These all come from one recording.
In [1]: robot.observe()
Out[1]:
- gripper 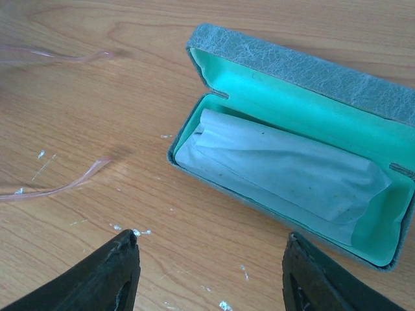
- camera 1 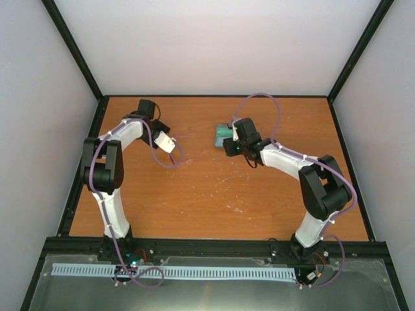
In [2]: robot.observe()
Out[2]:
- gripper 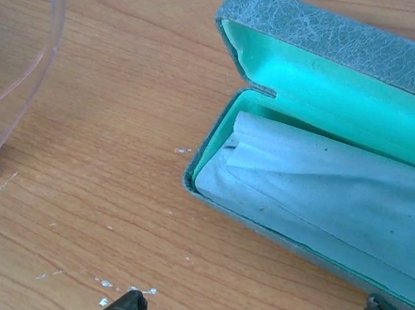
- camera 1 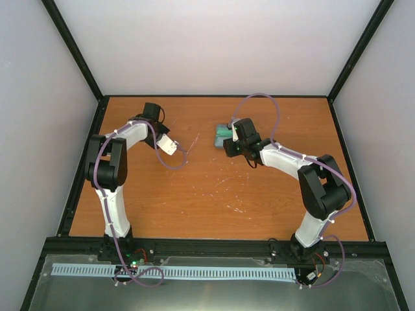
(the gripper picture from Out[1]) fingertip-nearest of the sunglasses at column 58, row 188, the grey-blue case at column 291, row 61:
grey-blue case
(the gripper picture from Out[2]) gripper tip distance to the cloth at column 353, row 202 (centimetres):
10.3
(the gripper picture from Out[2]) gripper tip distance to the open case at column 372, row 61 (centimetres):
8.7
